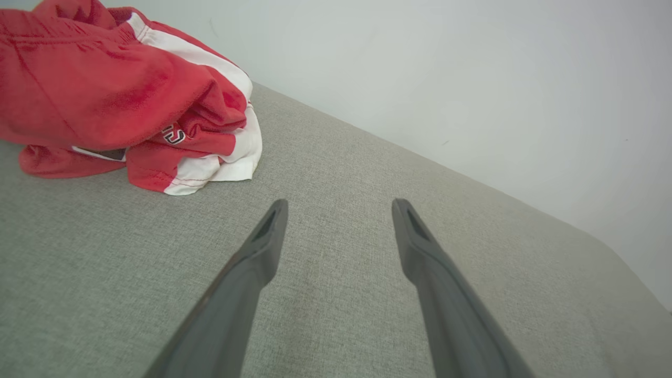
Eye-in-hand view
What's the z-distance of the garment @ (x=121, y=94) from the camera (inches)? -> Looks like 6.1 inches.
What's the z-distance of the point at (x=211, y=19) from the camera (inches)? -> Looks like 20.7 inches.
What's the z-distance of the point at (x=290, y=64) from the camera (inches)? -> Looks like 22.1 inches.
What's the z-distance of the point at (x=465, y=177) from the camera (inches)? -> Looks like 19.0 inches.
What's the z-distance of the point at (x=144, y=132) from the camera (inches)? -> Looks like 6.5 inches.
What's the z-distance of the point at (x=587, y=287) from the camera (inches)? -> Looks like 13.6 inches.
